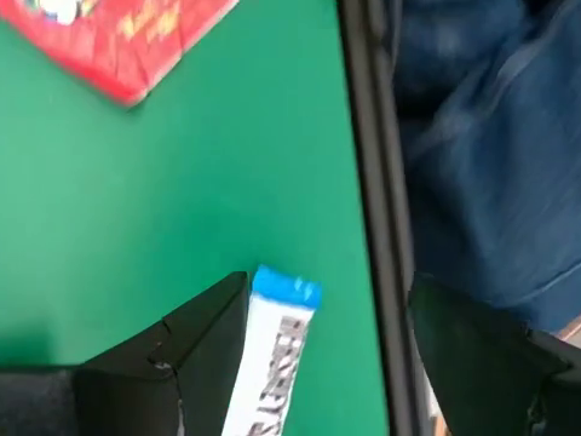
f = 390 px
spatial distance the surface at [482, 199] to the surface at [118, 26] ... 18.6 cm
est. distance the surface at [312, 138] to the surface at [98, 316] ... 12.1 cm
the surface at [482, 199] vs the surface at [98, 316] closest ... the surface at [98, 316]
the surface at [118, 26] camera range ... 15.8 cm
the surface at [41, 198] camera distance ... 15.1 cm
